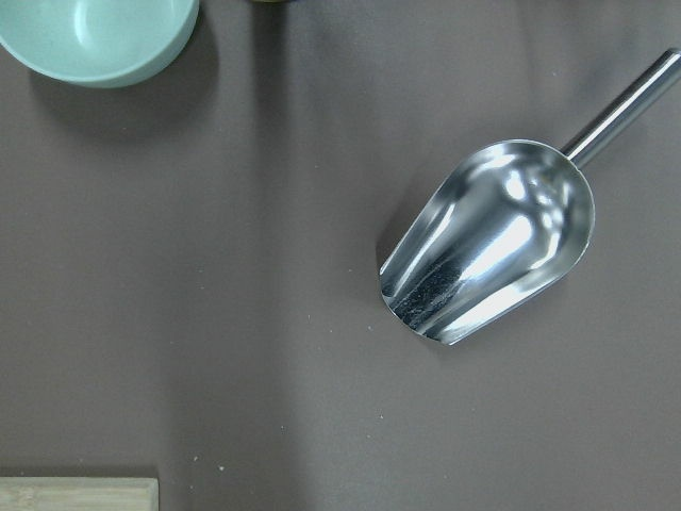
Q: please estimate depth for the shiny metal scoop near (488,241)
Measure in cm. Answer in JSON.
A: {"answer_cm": 33.1}
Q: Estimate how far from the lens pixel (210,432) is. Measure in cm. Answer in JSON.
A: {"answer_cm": 34.7}
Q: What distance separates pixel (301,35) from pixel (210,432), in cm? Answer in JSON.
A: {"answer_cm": 29.0}
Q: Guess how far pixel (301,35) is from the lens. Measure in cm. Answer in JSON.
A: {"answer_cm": 35.2}
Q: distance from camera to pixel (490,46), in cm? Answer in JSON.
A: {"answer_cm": 35.3}
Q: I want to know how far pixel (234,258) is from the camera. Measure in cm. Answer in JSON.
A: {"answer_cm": 34.9}
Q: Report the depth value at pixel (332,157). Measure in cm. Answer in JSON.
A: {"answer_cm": 35.0}
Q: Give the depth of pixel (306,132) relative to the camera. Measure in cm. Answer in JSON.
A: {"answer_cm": 35.0}
